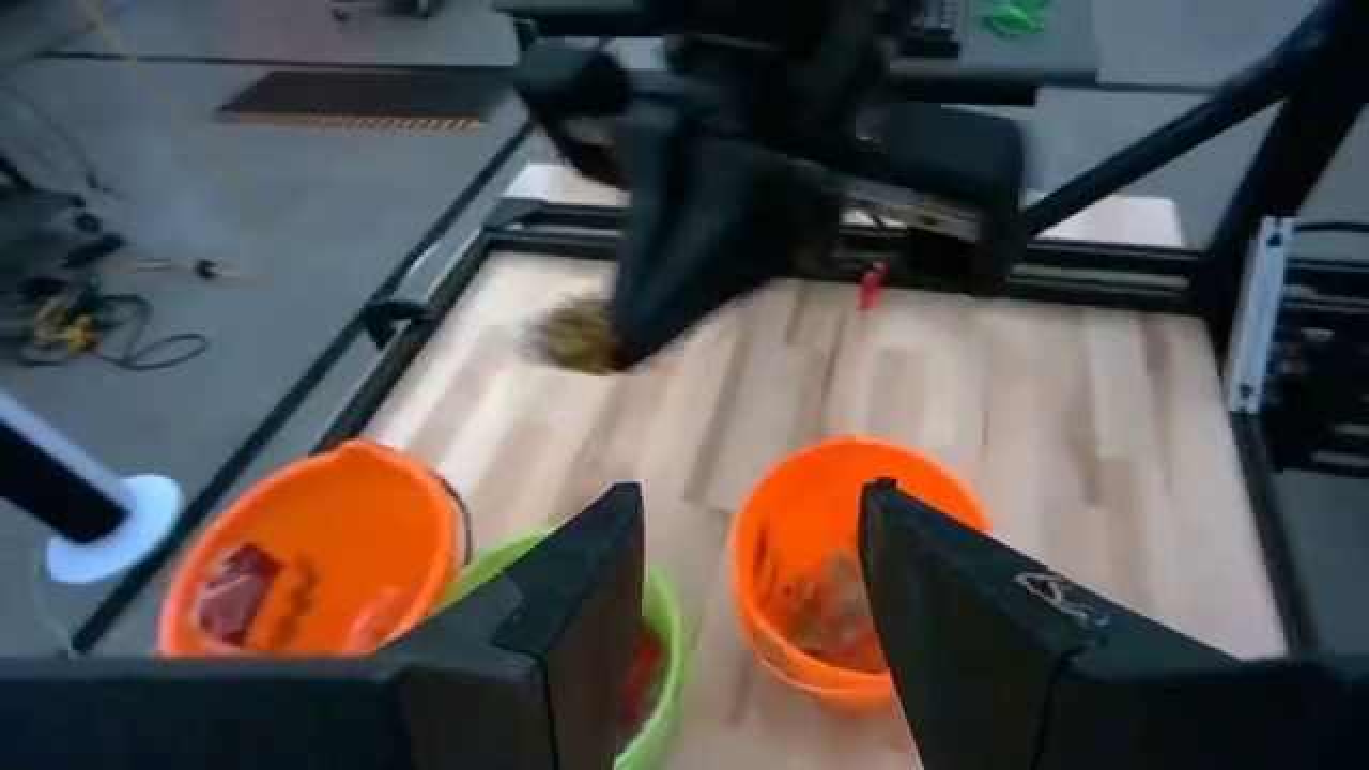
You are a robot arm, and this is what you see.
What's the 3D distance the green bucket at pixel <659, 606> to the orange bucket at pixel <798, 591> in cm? The distance from the green bucket at pixel <659, 606> to the orange bucket at pixel <798, 591> is 10.8 centimeters.
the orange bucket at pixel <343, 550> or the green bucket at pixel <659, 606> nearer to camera Looking at the orange bucket at pixel <343, 550> and the green bucket at pixel <659, 606>, the camera sits closer to the green bucket.
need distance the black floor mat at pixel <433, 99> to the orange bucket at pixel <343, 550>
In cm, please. Going straight from the black floor mat at pixel <433, 99> to the orange bucket at pixel <343, 550> covers 315.3 centimeters.
